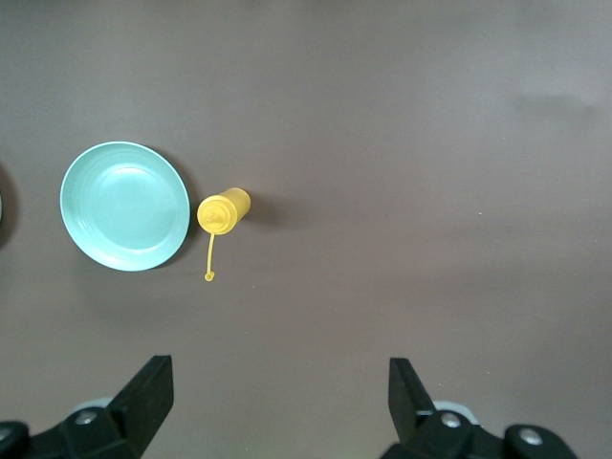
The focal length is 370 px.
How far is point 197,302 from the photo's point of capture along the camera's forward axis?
0.617 meters

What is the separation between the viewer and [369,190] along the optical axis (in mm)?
575

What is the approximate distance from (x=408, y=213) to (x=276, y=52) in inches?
12.33

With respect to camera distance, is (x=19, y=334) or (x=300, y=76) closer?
(x=300, y=76)

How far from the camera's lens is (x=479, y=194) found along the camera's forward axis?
575 mm

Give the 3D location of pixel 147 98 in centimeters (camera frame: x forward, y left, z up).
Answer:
(55.2, 24.1, 20.0)

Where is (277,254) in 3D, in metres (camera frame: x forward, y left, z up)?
(0.597, 0.049, -0.038)

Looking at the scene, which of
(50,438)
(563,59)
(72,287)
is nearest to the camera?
(50,438)

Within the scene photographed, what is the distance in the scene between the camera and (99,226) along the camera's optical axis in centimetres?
58.6

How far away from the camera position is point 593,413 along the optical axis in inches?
25.64

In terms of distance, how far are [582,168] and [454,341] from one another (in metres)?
0.340

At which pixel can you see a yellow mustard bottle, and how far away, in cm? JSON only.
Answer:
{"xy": [223, 212], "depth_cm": 43.2}

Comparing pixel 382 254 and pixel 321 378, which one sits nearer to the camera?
pixel 382 254

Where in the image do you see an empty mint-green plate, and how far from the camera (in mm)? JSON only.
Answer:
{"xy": [125, 206], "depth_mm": 580}

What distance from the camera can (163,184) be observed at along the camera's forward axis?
57.0 centimetres

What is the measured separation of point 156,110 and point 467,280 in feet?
1.829

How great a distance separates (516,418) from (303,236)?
1.658 feet

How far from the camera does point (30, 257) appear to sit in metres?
0.605

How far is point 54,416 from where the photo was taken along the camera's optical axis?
2.178 ft
